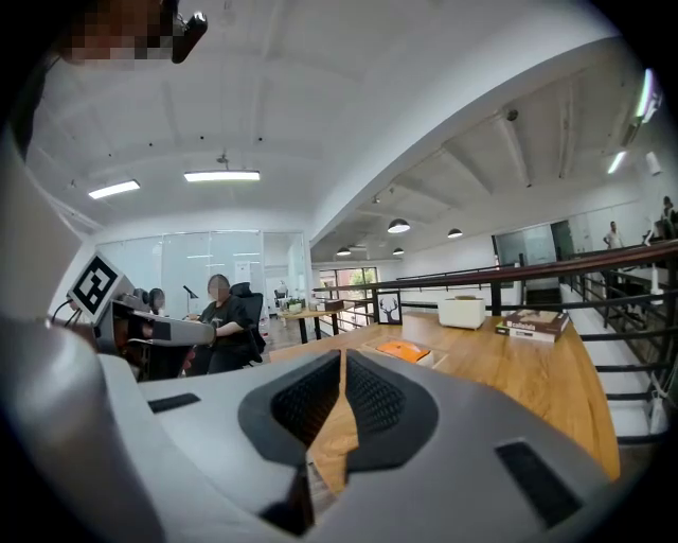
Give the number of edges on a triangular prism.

Nine edges

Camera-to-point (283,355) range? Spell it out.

Two feet

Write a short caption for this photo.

A gripper's wide-angle view of a wooden table in a bright office where people sit in the background.

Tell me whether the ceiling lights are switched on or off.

The long ceiling lights are switched on.

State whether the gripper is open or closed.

Slightly open, nearly closed

